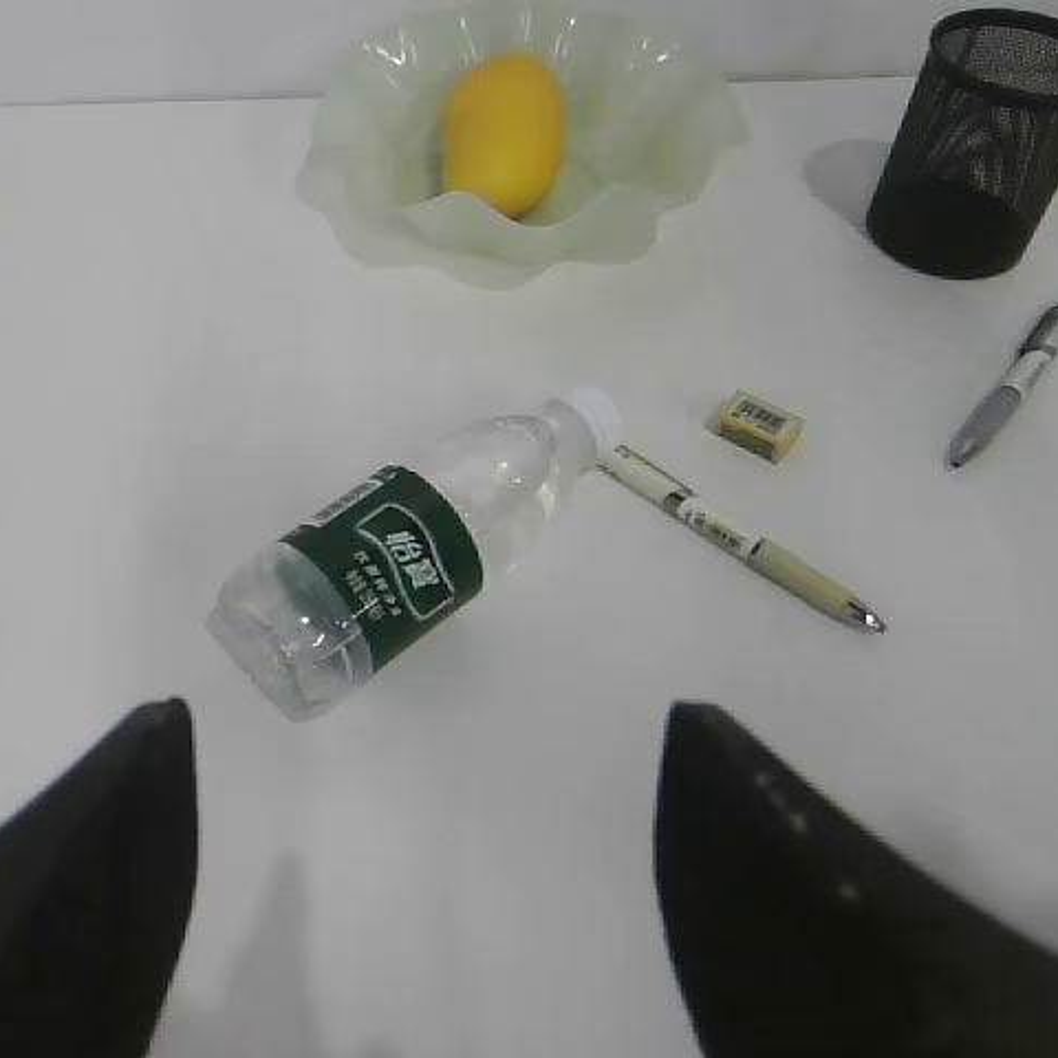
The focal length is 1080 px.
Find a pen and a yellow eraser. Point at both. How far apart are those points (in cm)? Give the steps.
Pen: at (770, 560), depth ≈ 42.7 cm
Yellow eraser: at (757, 424), depth ≈ 46.7 cm
Offset across the image ≈ 5.7 cm
Depth offset = 46.7 - 42.7 = 4.0 cm
Distance = √(offset across the image² + depth offset²) = √(5.7² + 4.0²) = 7.0 cm
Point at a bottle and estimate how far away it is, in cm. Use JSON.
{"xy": [404, 549], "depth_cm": 37.1}
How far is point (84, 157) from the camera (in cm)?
62.3
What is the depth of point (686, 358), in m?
0.512
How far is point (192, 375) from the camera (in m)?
0.506
